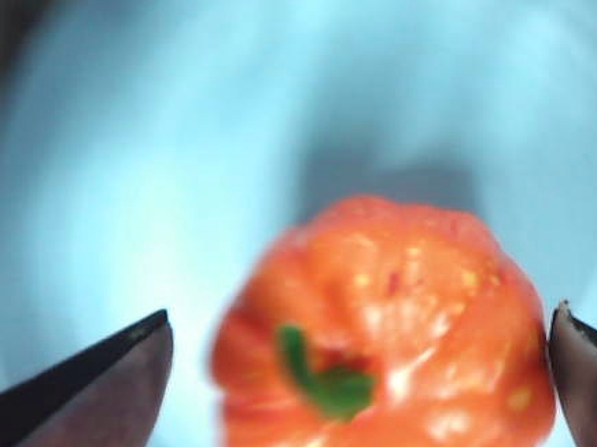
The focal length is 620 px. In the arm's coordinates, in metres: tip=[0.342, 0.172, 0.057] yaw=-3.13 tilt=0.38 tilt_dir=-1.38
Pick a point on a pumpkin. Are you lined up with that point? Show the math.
Pumpkin: pixel (386, 373)
Going straight down, the gripper lands at: (361, 325)
Error right in the image: about 0.006 m
Error up in the image: about -0.008 m
Image right, in the arm's axes = (cos(yaw), sin(yaw)) = (cos(-3.13), sin(-3.13)) = (-1.000, -0.012)
Image up, in the arm's axes = (-sin(yaw), cos(yaw)) = (0.012, -1.000)
Move = error right * image right + error up * image up = 0.006 * (-1.000, -0.012) + (-0.008) * (0.012, -1.000) = (-0.006, 0.008) m
Goal = tip + move = (0.342, 0.172) + (-0.006, 0.008) = (0.336, 0.180) m
Length of the move = sqrt((-0.006)^2 + 0.008^2) = 0.010 m
Lined up (within 0.02 m)? 0.010 < 0.02, so yes
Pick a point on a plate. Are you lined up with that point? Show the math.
Plate: pixel (365, 87)
Going straight down, the gripper lands at: (361, 325)
Error right in the image: about -0.002 m
Error up in the image: about 0.059 m
Image right, in the arm's axes = (cos(yaw), sin(yaw)) = (cos(-3.13), sin(-3.13)) = (-1.000, -0.012)
Image up, in the arm's axes = (-sin(yaw), cos(yaw)) = (0.012, -1.000)
Move = error right * image right + error up * image up = -0.002 * (-1.000, -0.012) + 0.059 * (0.012, -1.000) = (0.003, -0.059) m
Goal = tip + move = (0.342, 0.172) + (0.003, -0.059) = (0.345, 0.113) m
Length of the move = sqrt(0.003^2 + (-0.059)^2) = 0.059 m
Lined up (within 0.02 m)? 0.059 >= 0.02, so no
